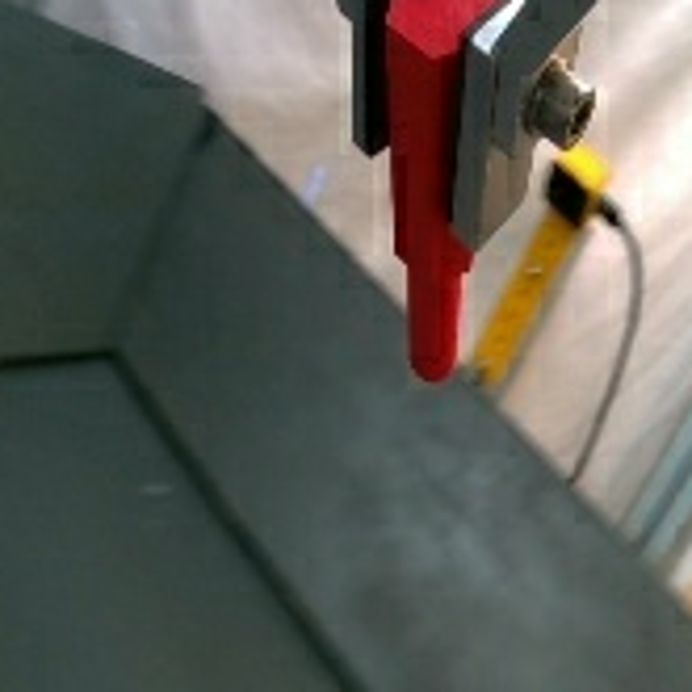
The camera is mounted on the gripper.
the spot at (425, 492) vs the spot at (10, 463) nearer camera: the spot at (10, 463)
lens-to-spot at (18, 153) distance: 0.496 m
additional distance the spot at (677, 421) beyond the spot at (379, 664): 0.079 m
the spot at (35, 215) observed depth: 0.509 m
